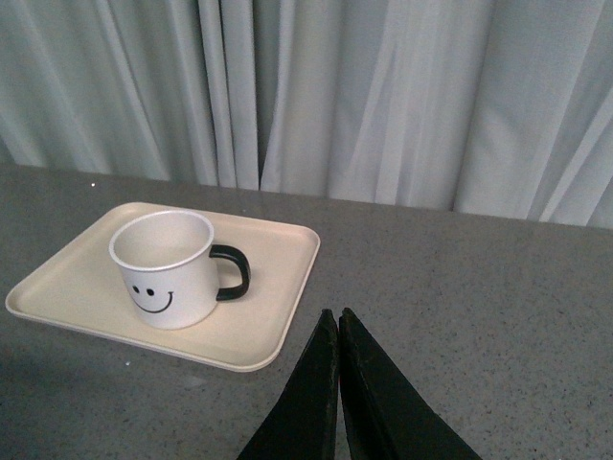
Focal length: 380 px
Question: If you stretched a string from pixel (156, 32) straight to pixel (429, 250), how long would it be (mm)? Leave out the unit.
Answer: 473

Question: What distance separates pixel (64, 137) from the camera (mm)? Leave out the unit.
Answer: 656

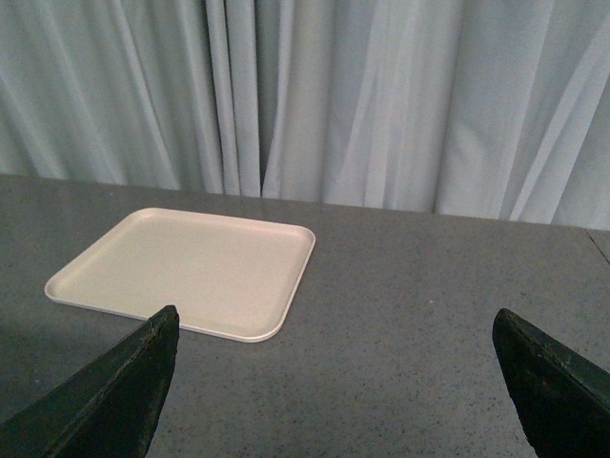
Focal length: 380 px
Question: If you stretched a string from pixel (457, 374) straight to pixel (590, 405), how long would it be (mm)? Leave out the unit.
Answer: 336

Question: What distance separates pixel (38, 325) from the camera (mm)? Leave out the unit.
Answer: 431

